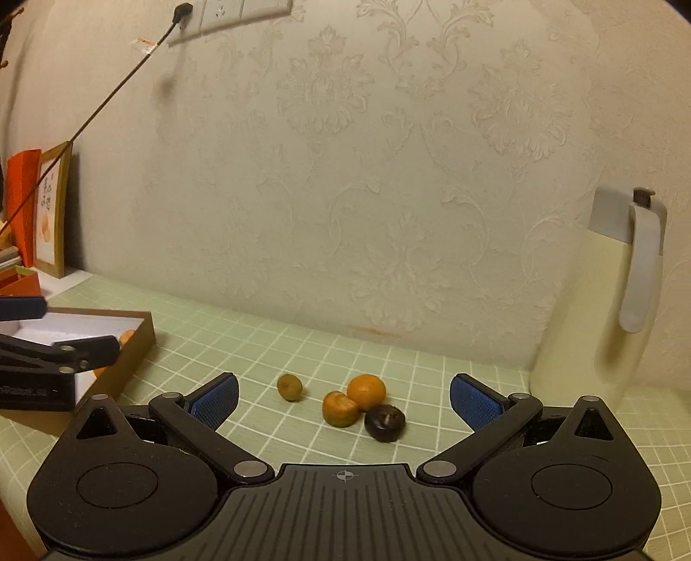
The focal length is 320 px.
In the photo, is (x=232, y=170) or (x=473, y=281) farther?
(x=232, y=170)

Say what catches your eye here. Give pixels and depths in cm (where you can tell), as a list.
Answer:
- brown box (137, 345): 34.2 cm
- black cable (87, 123)
- small olive-brown fruit (289, 387): 32.1 cm
- dark round fruit (385, 423): 28.0 cm
- cream thermos jug (605, 319): 24.3 cm

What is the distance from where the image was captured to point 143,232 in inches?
21.70

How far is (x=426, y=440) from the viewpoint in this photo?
0.939ft

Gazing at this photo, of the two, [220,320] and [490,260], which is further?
[220,320]

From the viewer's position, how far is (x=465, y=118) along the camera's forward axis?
0.340m

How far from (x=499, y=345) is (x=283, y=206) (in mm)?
371

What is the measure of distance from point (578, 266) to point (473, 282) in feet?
0.494

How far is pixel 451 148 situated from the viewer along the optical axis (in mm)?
360

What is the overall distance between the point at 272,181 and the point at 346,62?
204mm

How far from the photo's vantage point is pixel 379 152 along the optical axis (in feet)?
1.274

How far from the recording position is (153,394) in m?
0.303

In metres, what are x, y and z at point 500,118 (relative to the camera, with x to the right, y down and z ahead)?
(0.195, -0.226, 0.326)

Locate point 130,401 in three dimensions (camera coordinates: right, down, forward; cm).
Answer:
(-23.7, 11.4, 28.5)

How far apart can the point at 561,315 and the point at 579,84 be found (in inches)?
12.23

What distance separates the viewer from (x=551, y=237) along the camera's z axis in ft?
1.167

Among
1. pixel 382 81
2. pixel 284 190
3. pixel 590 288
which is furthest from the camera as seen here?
pixel 284 190

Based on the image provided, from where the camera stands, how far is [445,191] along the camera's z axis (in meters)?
0.382
